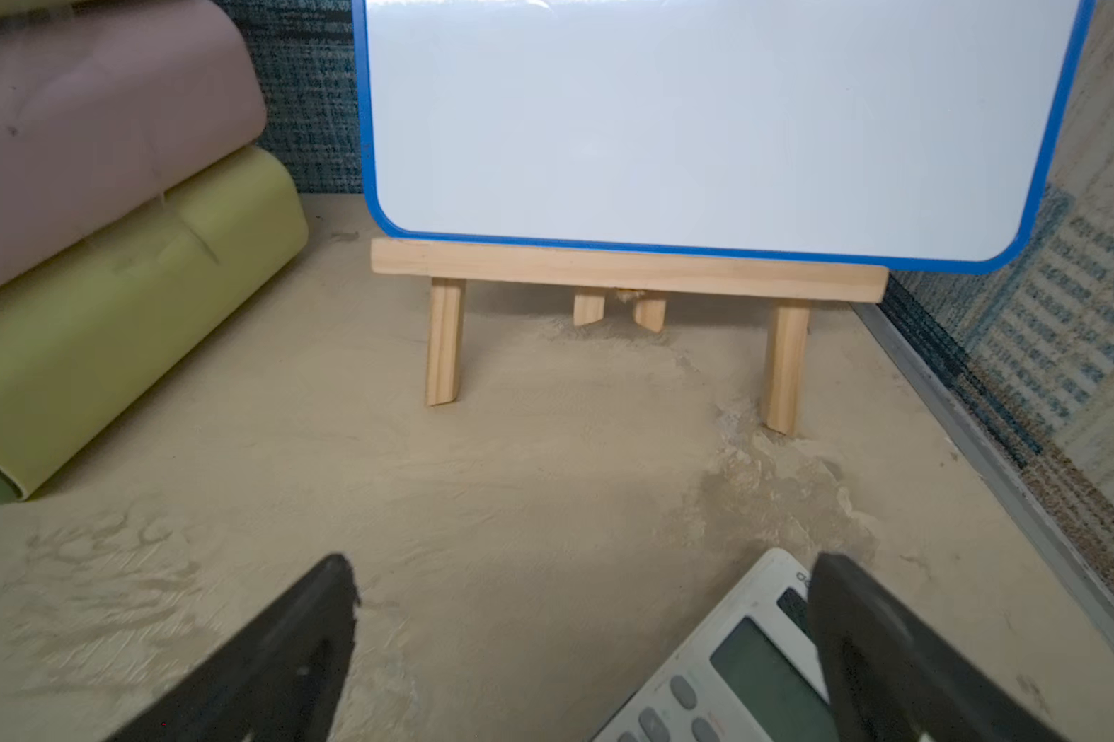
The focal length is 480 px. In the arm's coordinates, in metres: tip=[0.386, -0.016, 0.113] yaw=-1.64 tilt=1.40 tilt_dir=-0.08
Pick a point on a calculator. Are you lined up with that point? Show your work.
Calculator: at (734, 679)
Going straight down, the gripper lands: below the picture
Gap right in the picture: about 0.056 m
Gap up in the picture: about 0.016 m
Picture right, in the arm's axes = (cos(yaw), sin(yaw)) = (cos(-1.64), sin(-1.64)) = (-0.069, -0.998)
Picture up, in the arm's axes = (-sin(yaw), cos(yaw)) = (0.998, -0.069)
Move = gap right * picture right + gap up * picture up = 0.056 * (-0.069, -0.998) + 0.016 * (0.998, -0.069) = (0.012, -0.057) m
Goal = tip + move = (0.386, -0.016) + (0.012, -0.057) = (0.398, -0.073) m
Length of the move = sqrt(0.012^2 + (-0.057)^2) = 0.058 m
Lined up (within 0.02 m)? 0.058 >= 0.02, so no
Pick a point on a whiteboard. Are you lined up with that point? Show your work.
Whiteboard: at (708, 76)
Going straight down, the gripper lands: below the picture
Gap right in the picture: about 0.047 m
Gap up in the picture: about 0.171 m
Picture right, in the arm's axes = (cos(yaw), sin(yaw)) = (cos(-1.64), sin(-1.64)) = (-0.069, -0.998)
Picture up, in the arm's axes = (-sin(yaw), cos(yaw)) = (0.998, -0.069)
Move = gap right * picture right + gap up * picture up = 0.047 * (-0.069, -0.998) + 0.171 * (0.998, -0.069) = (0.167, -0.059) m
Goal = tip + move = (0.386, -0.016) + (0.167, -0.059) = (0.553, -0.075) m
Length of the move = sqrt(0.167^2 + (-0.059)^2) = 0.177 m
Lined up (within 0.02 m)? 0.177 >= 0.02, so no
